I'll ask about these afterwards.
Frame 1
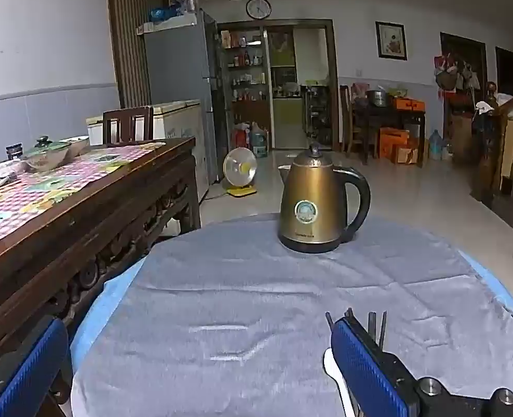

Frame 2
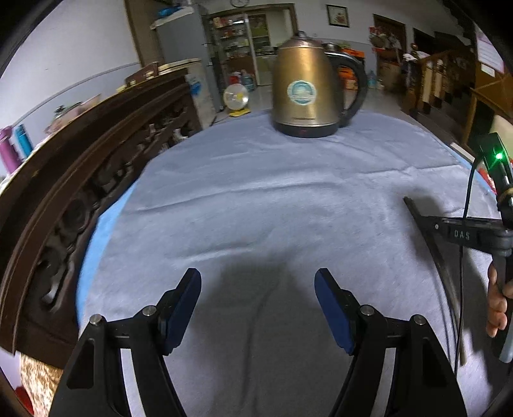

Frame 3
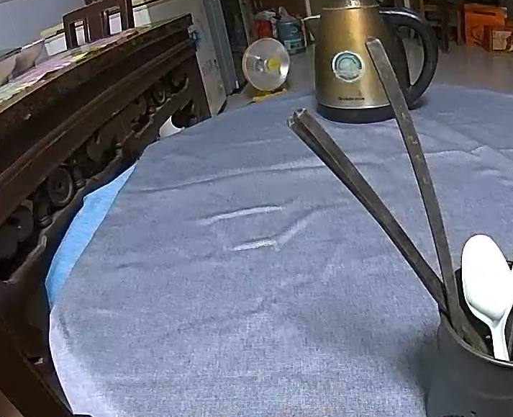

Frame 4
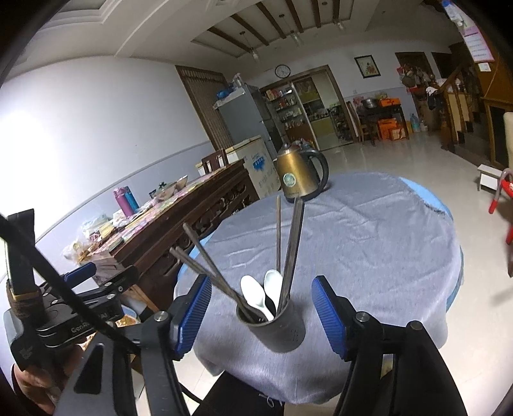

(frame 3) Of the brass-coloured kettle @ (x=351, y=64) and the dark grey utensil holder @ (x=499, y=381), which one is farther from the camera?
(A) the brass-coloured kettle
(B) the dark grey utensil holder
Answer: A
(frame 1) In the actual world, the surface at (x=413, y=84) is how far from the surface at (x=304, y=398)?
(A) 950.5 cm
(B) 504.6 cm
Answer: B
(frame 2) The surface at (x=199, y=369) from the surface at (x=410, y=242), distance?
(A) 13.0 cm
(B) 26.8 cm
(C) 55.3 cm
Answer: B
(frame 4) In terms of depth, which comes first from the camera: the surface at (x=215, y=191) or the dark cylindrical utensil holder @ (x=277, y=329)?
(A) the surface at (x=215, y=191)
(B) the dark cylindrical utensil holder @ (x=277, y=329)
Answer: B
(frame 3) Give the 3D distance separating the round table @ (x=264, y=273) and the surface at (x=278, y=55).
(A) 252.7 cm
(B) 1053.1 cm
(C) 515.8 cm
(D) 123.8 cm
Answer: A
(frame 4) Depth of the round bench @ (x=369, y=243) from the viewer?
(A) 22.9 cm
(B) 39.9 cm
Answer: B
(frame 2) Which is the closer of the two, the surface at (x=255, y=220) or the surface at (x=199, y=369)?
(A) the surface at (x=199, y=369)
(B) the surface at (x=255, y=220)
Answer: A
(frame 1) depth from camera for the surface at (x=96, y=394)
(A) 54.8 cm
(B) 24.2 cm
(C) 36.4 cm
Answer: C
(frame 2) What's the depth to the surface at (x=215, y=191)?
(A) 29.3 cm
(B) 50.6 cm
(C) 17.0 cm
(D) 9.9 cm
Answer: A
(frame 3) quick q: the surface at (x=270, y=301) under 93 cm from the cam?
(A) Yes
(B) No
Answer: A
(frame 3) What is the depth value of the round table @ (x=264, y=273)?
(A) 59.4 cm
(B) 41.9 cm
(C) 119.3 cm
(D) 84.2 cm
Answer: B
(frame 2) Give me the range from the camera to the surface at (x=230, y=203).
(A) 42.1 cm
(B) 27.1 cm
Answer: B
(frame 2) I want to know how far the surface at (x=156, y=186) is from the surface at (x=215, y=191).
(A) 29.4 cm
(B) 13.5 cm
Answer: B
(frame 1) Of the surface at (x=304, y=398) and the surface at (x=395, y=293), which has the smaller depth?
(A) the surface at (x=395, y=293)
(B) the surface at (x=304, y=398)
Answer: B
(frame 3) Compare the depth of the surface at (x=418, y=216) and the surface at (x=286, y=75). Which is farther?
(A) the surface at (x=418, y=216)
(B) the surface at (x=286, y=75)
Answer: B
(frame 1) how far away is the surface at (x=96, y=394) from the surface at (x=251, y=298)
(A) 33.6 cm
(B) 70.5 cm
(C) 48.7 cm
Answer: A
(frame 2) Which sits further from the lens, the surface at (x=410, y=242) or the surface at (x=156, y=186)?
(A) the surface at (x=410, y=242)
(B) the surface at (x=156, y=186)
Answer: B
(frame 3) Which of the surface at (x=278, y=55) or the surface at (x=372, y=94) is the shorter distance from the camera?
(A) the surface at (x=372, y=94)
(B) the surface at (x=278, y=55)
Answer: A
